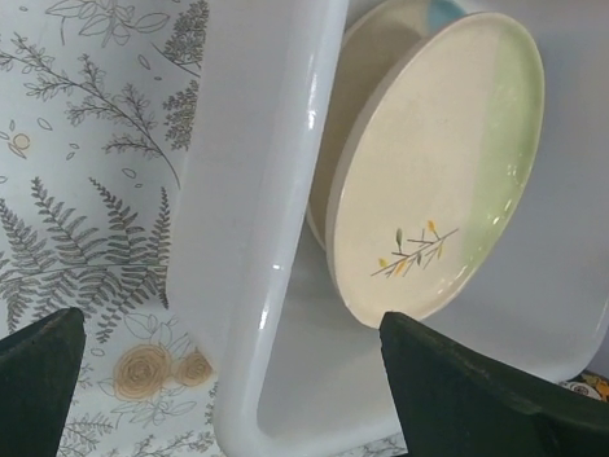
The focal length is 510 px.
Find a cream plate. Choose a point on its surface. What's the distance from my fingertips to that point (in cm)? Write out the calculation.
Where the fingertips would meet: at (231, 322), depth ~ 14.9 cm
Cream plate: at (437, 158), depth ~ 32.3 cm
Forward = object depth - fingertip depth = 32.3 - 14.9 = 17.4 cm
Right of the fingertips ~ 13.0 cm
Down from the fingertips ~ -8.4 cm
Total distance = sqrt(forward**2 + right**2 + down**2) = sqrt(17.4**2 + 13.0**2 + (-8.4)**2) = 23.3 cm
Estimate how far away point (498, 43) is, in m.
0.308
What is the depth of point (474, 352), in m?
0.105
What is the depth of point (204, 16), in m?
0.279
